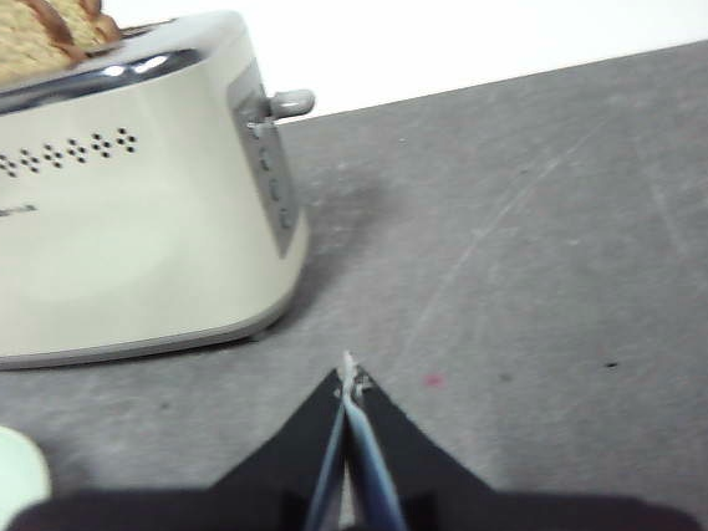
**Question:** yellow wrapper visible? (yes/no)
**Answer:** No

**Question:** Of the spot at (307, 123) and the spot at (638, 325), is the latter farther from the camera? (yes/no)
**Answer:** No

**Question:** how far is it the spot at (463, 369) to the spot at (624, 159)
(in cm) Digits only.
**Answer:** 27.4

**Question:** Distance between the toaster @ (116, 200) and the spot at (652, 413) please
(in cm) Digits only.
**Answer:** 28.4

